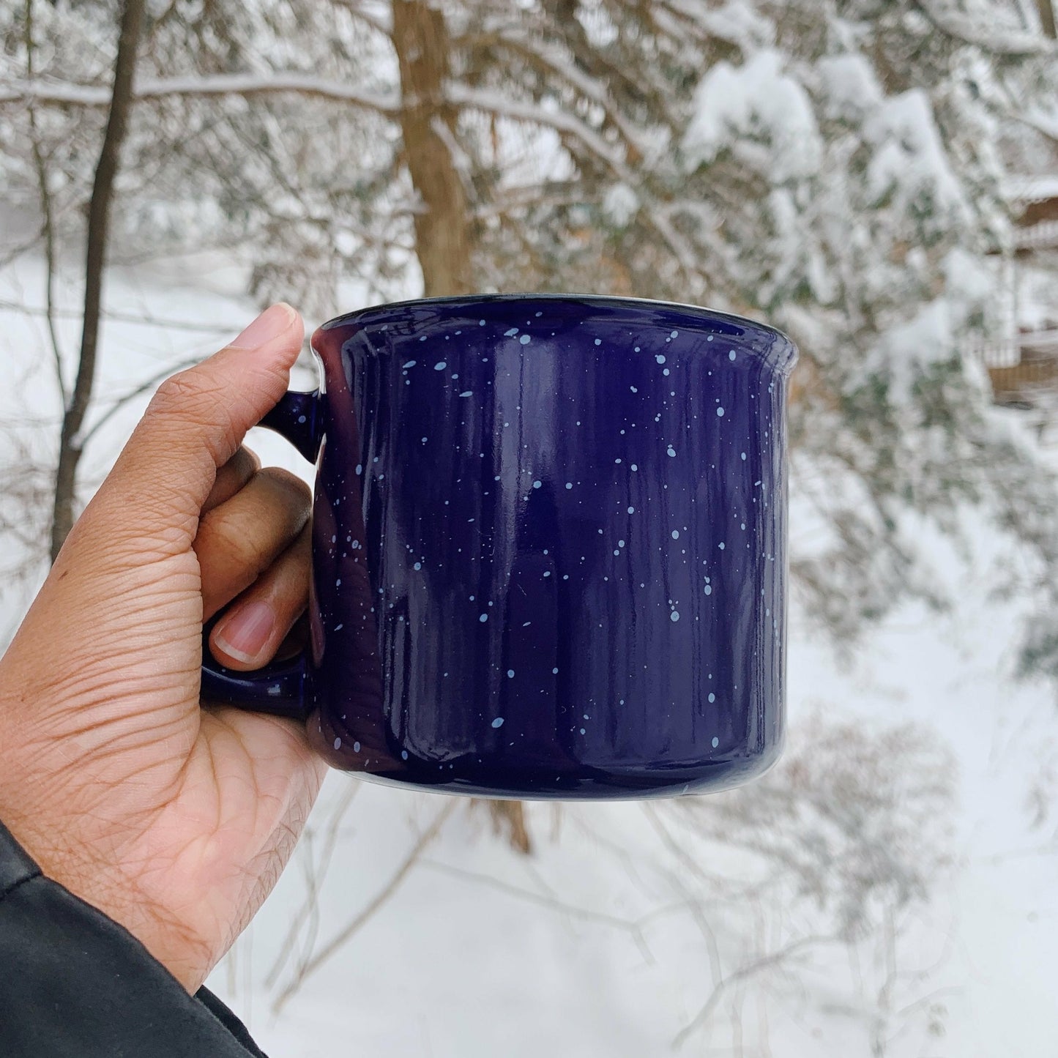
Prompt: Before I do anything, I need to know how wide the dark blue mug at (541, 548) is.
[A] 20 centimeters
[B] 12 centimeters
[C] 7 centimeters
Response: [B]

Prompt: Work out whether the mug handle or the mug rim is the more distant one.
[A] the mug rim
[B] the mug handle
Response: [B]

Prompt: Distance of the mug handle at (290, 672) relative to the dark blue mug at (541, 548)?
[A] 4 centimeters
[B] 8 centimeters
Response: [B]

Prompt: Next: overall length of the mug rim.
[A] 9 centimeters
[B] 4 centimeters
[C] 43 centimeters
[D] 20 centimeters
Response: [A]

